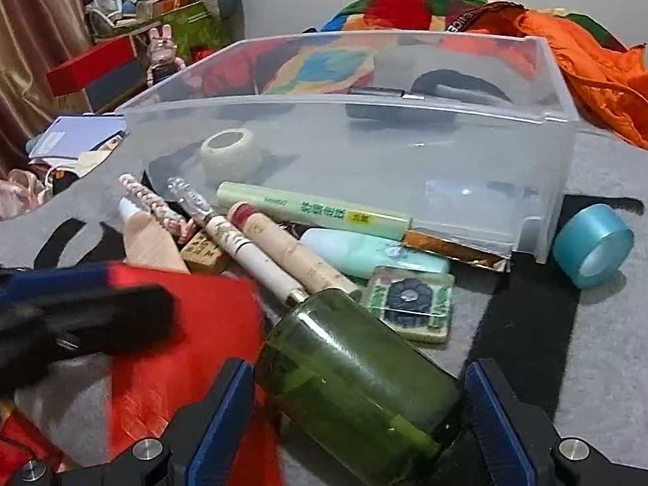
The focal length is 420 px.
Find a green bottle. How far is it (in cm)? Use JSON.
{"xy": [358, 389], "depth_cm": 10.6}
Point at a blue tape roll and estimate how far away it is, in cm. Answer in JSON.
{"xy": [595, 244], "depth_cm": 16.2}
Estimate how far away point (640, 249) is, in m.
0.190
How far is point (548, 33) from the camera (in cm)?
45.3
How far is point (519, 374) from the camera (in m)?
0.147
